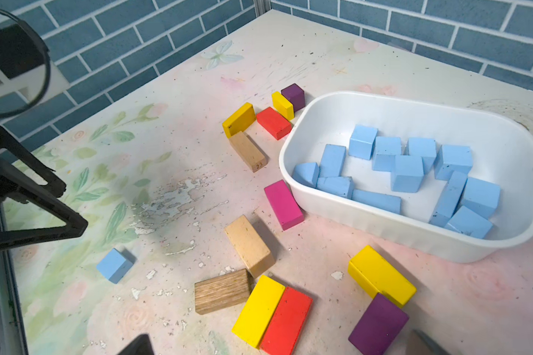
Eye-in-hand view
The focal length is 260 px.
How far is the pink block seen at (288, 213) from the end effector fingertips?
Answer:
0.223 m from the fingertips.
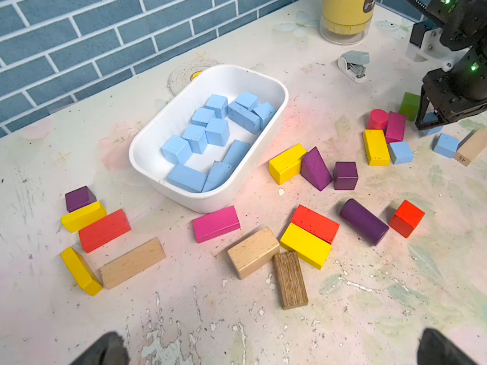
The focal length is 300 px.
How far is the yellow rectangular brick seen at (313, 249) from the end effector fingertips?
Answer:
0.285 m from the fingertips.
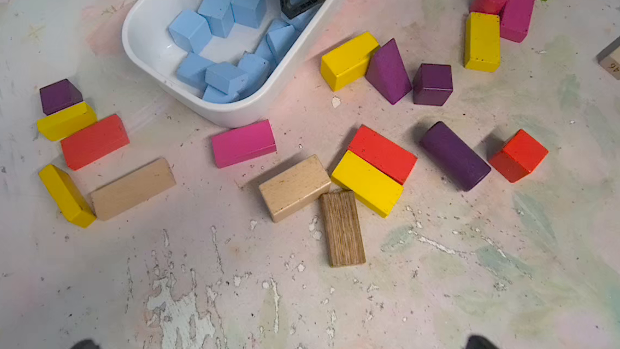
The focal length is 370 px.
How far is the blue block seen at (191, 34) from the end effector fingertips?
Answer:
0.340 m from the fingertips.
